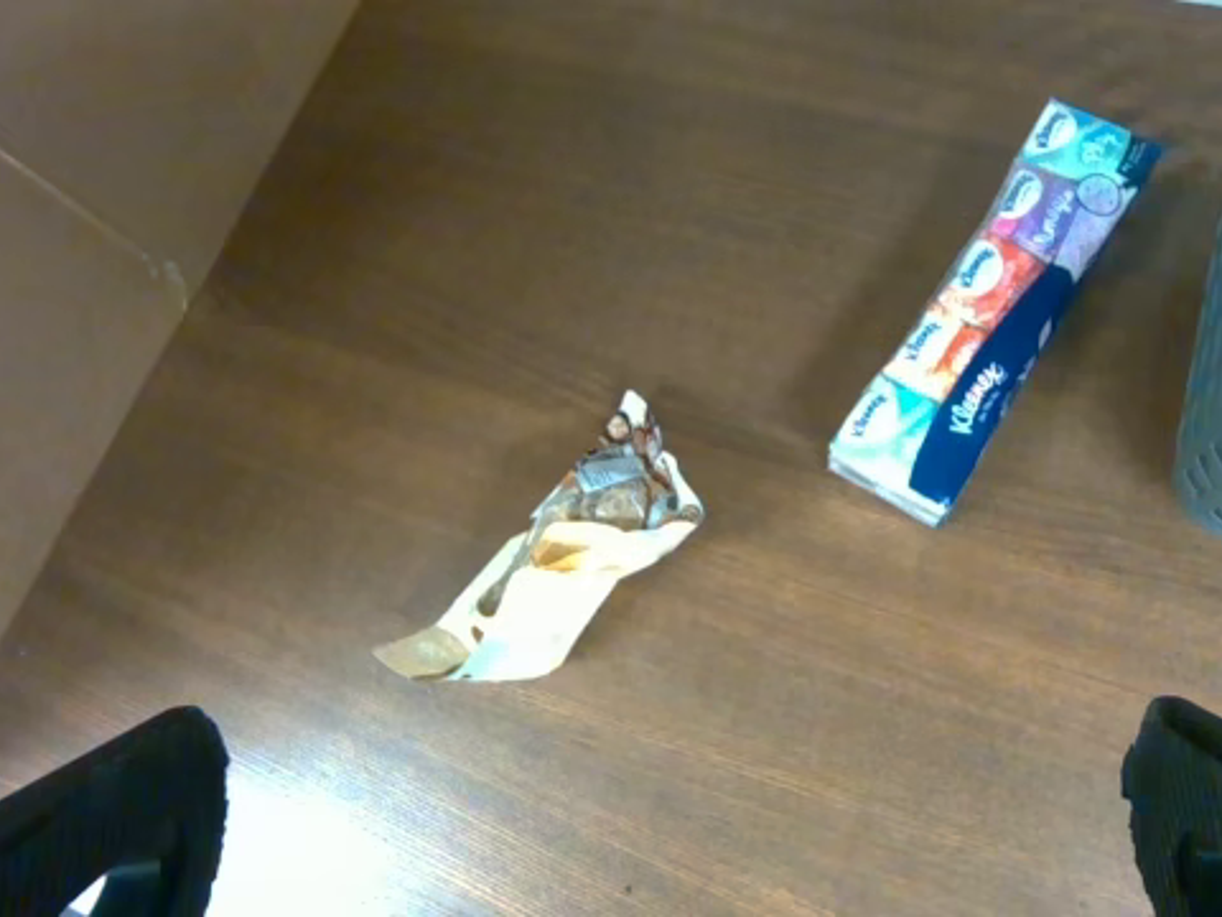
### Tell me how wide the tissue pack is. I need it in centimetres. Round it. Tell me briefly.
The tissue pack: about 6 cm.

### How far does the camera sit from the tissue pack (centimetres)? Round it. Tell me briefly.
Around 47 cm.

